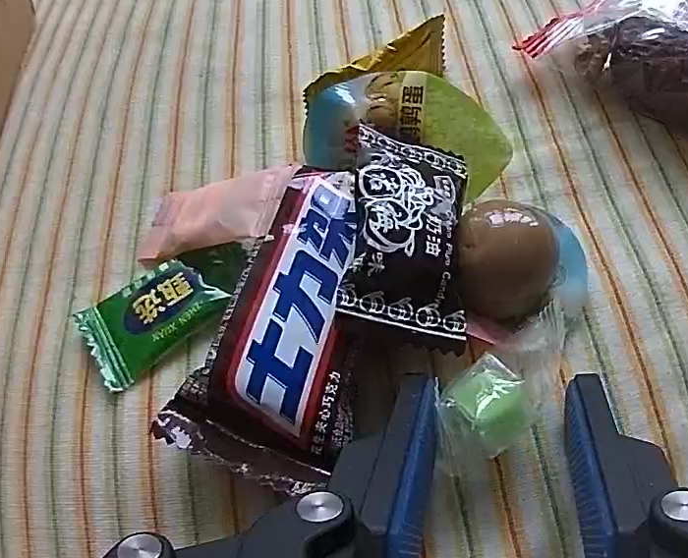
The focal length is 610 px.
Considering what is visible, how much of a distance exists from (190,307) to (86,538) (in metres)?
0.06

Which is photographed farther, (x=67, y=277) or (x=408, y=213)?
(x=67, y=277)

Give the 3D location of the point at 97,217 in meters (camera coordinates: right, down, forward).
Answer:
(-0.072, -0.016, 0.164)

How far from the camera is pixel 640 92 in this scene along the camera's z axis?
0.510 ft

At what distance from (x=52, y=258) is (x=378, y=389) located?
0.329 ft

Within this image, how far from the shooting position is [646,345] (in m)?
0.12

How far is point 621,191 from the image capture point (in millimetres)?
149

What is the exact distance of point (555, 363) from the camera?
12.6 centimetres

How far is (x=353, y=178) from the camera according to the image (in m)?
0.14

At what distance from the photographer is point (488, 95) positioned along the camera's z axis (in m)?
0.17

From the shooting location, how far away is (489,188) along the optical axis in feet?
0.50

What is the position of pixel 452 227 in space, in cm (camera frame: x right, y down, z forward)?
(2.3, -1.1, 12.6)

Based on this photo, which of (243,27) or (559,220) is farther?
(243,27)

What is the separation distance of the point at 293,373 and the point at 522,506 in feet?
0.17

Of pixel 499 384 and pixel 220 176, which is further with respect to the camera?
pixel 220 176

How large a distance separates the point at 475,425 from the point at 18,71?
8.20 inches

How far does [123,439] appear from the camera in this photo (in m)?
0.13

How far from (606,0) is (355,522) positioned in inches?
6.63

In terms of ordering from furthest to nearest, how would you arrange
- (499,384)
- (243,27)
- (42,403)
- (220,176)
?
1. (243,27)
2. (220,176)
3. (42,403)
4. (499,384)

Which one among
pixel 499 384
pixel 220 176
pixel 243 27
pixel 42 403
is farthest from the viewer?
pixel 243 27

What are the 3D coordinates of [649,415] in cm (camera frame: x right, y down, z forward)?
(6.5, 3.1, 11.8)

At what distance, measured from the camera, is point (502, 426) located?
110 millimetres
